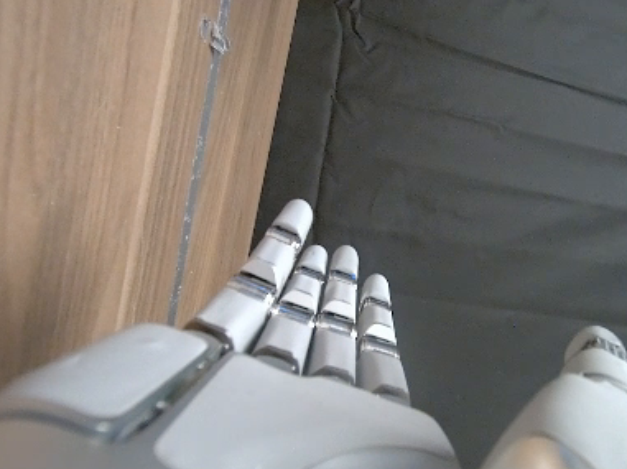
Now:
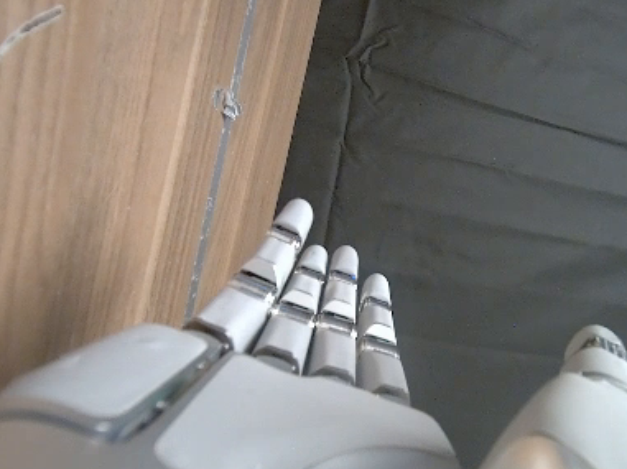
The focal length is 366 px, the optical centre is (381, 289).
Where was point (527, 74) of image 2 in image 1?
[522, 26]
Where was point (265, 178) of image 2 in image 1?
[255, 130]
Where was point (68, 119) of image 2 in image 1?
[53, 16]
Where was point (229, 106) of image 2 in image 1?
[217, 39]
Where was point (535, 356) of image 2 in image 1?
[526, 313]
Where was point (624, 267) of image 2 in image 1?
[614, 225]
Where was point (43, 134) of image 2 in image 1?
[28, 27]
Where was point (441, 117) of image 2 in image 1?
[435, 70]
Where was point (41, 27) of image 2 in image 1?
out of view
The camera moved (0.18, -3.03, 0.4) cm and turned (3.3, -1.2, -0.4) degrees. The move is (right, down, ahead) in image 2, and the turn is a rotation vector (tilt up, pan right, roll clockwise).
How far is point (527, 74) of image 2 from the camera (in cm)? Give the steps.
Same point in image 1: (522, 26)
Lens distortion: small, but non-square pixels can throw off triangulation
Depth ≈ 61.7 cm
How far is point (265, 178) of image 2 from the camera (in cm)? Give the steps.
Same point in image 1: (255, 130)
Lens distortion: small, but non-square pixels can throw off triangulation
Depth ≈ 49.3 cm
